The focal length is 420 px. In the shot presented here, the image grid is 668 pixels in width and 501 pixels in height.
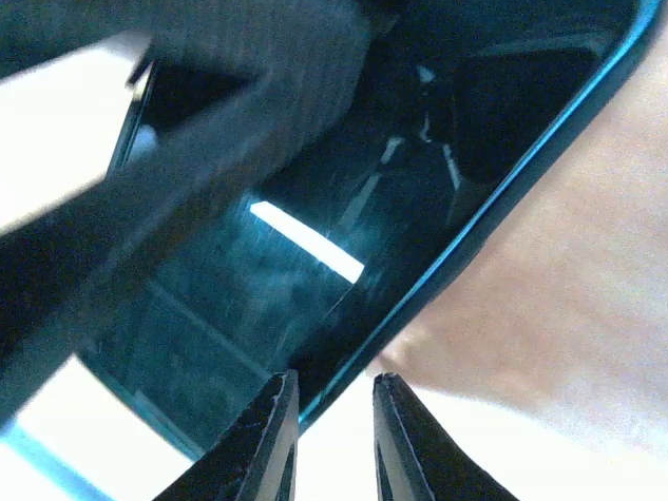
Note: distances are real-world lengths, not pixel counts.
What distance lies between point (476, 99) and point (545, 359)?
0.057 m

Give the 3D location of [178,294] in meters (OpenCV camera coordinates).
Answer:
(-0.044, 0.013, 0.119)

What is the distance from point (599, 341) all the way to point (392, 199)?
52 millimetres

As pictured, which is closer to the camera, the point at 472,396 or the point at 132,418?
the point at 472,396

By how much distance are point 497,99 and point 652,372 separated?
63mm

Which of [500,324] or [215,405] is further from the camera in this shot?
[215,405]

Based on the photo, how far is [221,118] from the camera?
0.063 metres

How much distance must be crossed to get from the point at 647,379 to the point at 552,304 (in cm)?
2.4

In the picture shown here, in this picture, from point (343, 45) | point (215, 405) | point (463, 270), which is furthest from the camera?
point (215, 405)

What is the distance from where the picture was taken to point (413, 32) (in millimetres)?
76

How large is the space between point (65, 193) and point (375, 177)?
0.093 meters

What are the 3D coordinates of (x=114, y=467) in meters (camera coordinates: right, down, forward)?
(-0.083, 0.082, 0.155)

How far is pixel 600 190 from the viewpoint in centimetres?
7.7

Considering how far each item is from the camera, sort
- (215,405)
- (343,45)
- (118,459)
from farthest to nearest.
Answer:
(118,459) > (215,405) > (343,45)

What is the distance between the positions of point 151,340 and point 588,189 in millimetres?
122

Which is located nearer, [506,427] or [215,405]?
[506,427]

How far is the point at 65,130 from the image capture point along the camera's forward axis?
0.114m

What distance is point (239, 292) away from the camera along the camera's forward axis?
11.1cm

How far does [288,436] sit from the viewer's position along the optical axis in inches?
3.39

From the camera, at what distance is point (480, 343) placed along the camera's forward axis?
0.307ft

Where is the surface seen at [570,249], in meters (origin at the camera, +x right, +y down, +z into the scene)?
(0.047, 0.000, 0.082)

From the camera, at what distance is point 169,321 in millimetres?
123

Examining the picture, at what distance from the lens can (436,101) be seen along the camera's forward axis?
3.09 inches
